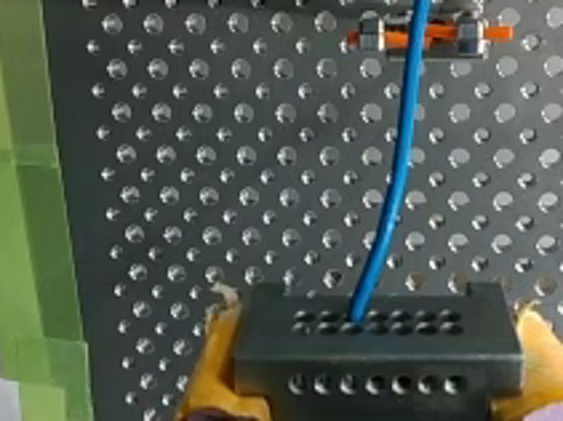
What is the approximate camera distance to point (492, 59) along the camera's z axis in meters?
0.342

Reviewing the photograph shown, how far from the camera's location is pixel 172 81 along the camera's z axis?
382 mm

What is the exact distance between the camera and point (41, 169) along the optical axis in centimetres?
41.0

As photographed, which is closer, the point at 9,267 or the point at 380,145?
the point at 380,145

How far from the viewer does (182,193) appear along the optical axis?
0.394m

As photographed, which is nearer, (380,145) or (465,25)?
(465,25)

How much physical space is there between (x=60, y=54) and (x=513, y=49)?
0.688ft

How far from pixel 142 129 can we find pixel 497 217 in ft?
0.567

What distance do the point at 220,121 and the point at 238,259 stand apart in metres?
0.068

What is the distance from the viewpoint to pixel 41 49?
394 mm

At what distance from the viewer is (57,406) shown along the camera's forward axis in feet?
1.456

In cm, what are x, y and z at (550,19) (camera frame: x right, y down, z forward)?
(11.4, -8.1, 33.3)

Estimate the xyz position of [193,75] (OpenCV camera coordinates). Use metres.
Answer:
(-0.040, -0.062, 0.378)

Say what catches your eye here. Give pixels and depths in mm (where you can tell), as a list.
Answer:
- blue cable (398, 155)
- orange clip (444, 33): 190 mm
- grey connector block (377, 345)

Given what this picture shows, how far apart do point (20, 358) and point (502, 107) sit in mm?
282

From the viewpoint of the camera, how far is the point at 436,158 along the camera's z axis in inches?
14.10

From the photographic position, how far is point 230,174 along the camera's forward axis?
38.9 centimetres
